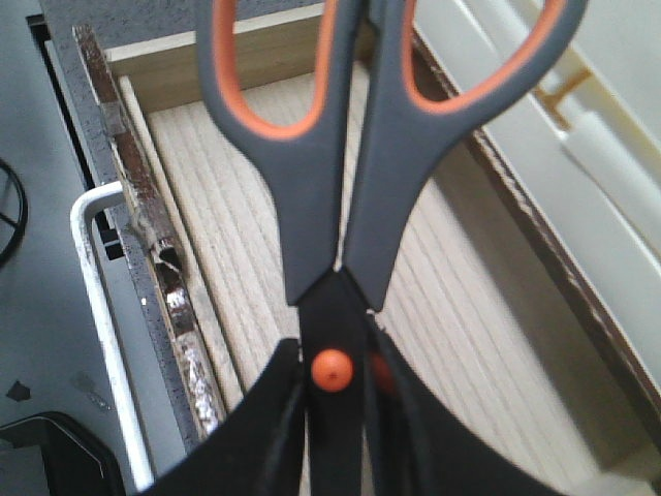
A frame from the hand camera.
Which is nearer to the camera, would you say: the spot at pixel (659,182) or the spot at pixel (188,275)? The spot at pixel (659,182).
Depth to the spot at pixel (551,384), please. Approx. 29.4 centimeters.
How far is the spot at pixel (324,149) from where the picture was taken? Approx. 10.3 centimeters.
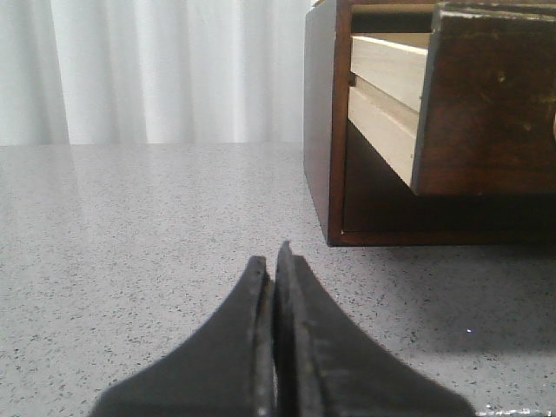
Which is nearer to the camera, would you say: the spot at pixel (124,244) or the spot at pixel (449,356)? The spot at pixel (449,356).
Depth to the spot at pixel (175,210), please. Approx. 46.9 centimeters.
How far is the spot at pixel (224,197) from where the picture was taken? Approx. 50.8 centimeters.
